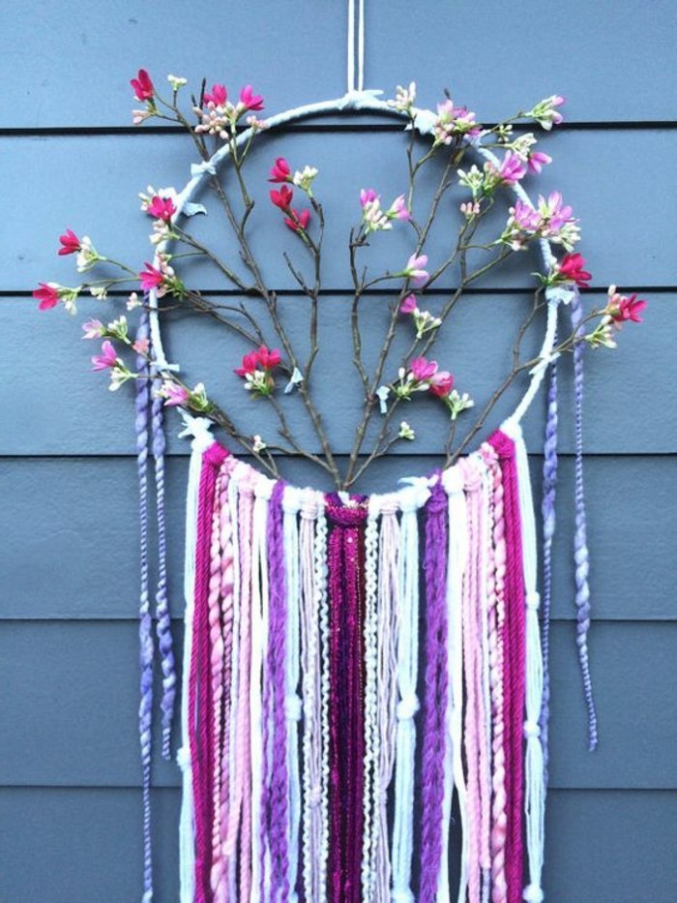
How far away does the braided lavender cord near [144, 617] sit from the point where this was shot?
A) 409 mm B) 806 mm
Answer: B
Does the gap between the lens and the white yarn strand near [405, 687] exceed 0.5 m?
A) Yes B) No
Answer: A
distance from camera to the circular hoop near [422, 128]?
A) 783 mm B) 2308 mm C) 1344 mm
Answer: A
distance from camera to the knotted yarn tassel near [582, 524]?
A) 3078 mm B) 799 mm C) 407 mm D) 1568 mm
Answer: B
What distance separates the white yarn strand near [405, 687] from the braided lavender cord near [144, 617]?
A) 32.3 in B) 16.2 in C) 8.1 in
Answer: C
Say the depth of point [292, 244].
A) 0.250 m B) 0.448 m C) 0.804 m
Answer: C
